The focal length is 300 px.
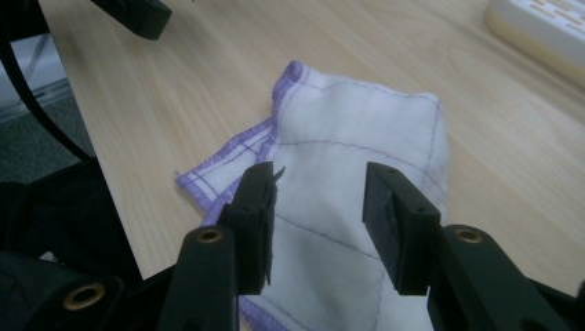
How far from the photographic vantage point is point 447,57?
226 mm

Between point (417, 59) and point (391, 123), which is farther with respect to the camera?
point (417, 59)

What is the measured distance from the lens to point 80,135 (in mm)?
1052

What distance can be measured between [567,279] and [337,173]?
0.390 feet

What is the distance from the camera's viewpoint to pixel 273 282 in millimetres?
139

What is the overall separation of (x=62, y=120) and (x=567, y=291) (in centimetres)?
137.7

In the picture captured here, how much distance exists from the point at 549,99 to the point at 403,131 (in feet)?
0.422

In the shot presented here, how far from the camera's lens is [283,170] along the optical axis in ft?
0.528

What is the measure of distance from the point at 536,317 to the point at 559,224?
0.494 feet

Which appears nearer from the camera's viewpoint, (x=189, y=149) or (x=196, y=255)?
(x=196, y=255)

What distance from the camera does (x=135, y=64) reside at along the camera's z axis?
22.3 cm

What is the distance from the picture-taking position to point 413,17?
255 millimetres

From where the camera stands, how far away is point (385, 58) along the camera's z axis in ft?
0.741

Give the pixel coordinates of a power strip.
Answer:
[545,28]

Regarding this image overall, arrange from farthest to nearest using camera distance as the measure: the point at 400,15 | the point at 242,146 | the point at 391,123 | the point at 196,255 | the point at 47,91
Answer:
1. the point at 47,91
2. the point at 400,15
3. the point at 242,146
4. the point at 391,123
5. the point at 196,255

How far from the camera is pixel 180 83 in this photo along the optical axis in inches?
8.34

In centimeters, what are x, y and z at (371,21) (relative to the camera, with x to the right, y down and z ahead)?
(6.7, -12.1, 25.1)

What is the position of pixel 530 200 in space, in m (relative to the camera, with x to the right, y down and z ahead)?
(0.130, 0.019, 0.163)
